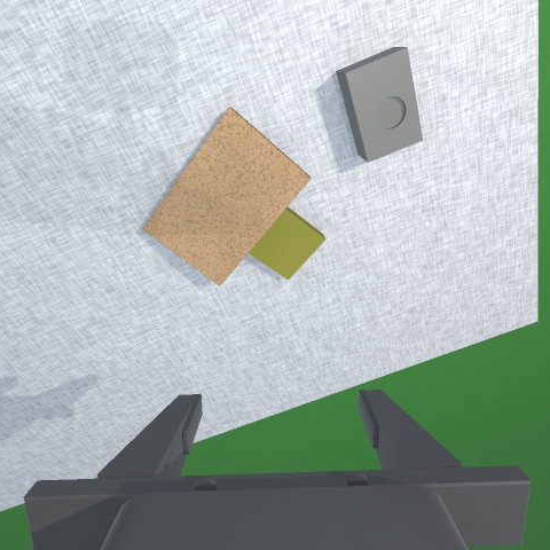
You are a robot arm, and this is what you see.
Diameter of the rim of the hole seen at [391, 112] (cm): 2.5
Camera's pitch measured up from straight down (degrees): 31
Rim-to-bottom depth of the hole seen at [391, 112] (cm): 0.4
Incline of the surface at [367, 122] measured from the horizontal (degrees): 0
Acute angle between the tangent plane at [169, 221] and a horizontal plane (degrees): 12
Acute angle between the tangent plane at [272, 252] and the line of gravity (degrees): 90
